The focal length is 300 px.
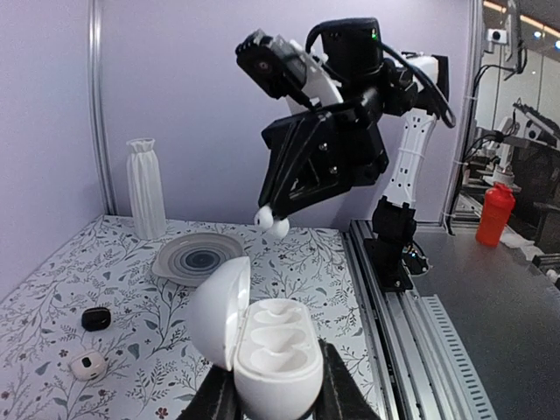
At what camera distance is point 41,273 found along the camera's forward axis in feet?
1.694

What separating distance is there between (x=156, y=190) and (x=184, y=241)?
0.137 metres

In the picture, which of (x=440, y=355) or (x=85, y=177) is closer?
(x=440, y=355)

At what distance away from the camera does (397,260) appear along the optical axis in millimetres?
582

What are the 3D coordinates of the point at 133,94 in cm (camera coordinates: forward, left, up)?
(71.1, 39.1, 30.4)

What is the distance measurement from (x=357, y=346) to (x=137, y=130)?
743 mm

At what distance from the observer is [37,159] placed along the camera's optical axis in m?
0.526

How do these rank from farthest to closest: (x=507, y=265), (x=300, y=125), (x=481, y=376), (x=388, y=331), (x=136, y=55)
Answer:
(x=136, y=55)
(x=507, y=265)
(x=388, y=331)
(x=481, y=376)
(x=300, y=125)

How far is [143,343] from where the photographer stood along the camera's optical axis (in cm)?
39.8

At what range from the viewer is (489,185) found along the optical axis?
3.726ft

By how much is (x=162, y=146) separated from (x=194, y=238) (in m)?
0.280

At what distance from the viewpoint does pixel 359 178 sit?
0.767 ft

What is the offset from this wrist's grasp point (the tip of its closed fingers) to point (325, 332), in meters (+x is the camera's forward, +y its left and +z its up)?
(0.350, -0.076, -0.151)

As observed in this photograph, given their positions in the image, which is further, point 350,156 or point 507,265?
point 507,265

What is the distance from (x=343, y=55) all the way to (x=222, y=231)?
0.574 meters

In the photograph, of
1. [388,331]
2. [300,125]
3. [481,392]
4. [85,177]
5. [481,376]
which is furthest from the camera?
[85,177]

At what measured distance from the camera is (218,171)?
30.78 inches

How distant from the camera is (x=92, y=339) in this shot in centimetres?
38.5

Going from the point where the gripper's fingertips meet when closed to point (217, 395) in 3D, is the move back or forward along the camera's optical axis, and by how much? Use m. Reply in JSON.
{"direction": "back", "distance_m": 0.030}

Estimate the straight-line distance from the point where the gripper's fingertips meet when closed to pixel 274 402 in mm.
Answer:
33

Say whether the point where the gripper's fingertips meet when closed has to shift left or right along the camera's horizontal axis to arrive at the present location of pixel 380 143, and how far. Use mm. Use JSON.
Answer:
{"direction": "right", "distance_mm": 83}

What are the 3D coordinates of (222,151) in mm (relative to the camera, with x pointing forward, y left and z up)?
(760, 142, 140)

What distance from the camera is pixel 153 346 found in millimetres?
395

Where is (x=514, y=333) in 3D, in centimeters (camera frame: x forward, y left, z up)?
(39.2, -43.7, -23.5)

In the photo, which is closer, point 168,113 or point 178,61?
point 178,61

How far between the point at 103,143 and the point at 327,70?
745 mm
